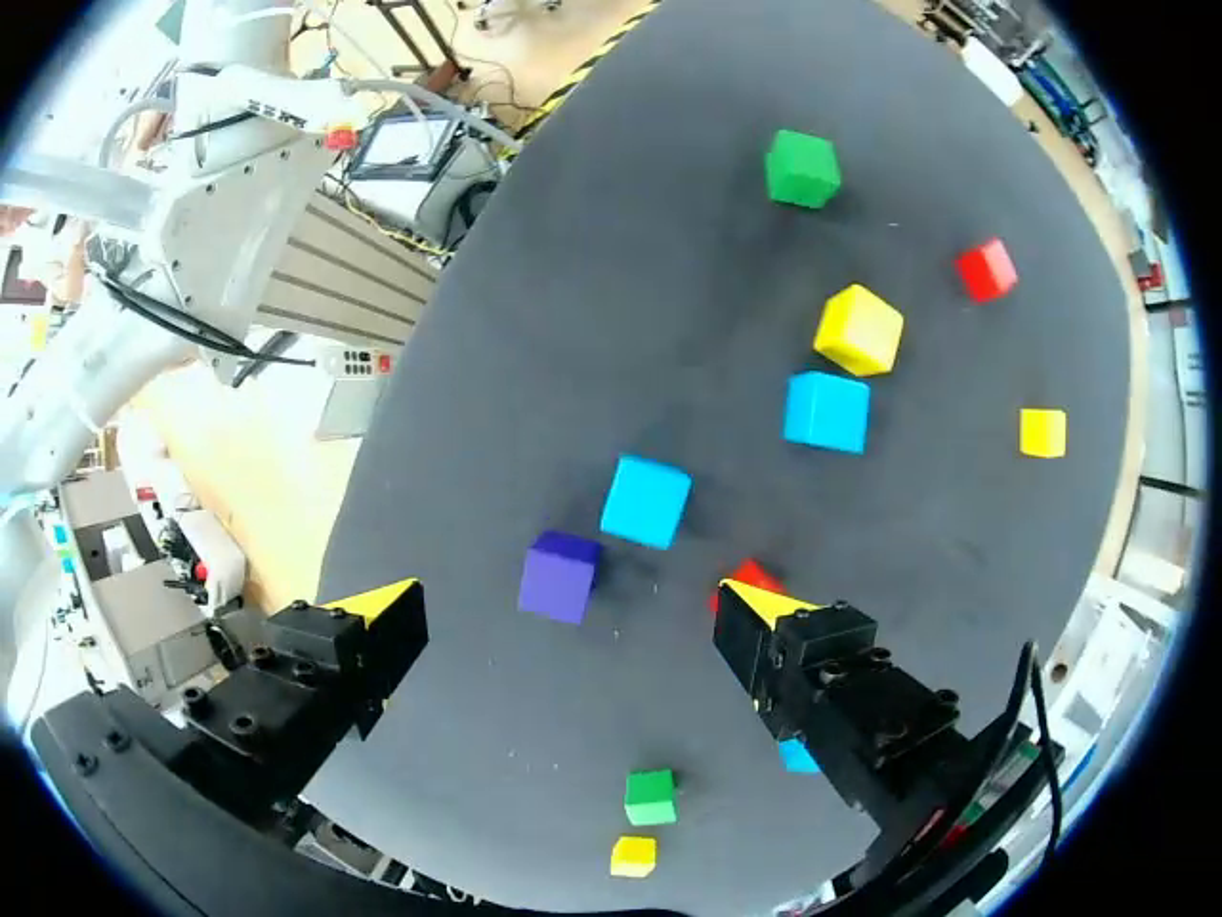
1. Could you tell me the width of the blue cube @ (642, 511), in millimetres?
29 millimetres
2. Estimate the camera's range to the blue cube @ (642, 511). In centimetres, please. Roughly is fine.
16 centimetres
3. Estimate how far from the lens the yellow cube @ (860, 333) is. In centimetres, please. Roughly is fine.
14 centimetres
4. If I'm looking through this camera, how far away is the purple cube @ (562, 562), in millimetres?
162 millimetres
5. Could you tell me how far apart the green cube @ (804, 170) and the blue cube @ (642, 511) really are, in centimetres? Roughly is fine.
17 centimetres
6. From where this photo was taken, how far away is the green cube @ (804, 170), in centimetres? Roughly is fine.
14 centimetres
